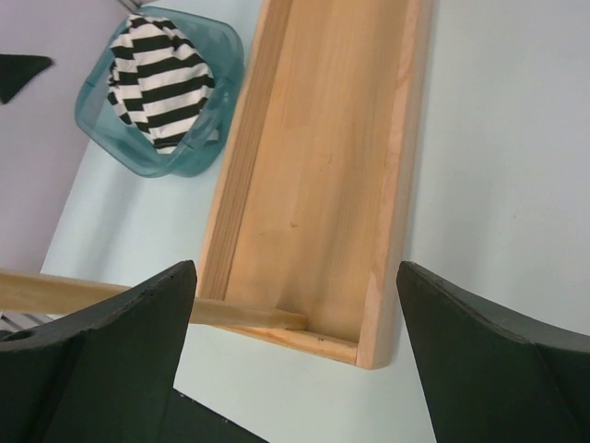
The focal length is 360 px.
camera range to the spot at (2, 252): 73.2 centimetres
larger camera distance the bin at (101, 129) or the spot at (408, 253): The bin at (101, 129)
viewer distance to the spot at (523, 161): 34.4 centimetres
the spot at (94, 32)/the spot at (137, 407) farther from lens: The spot at (94, 32)
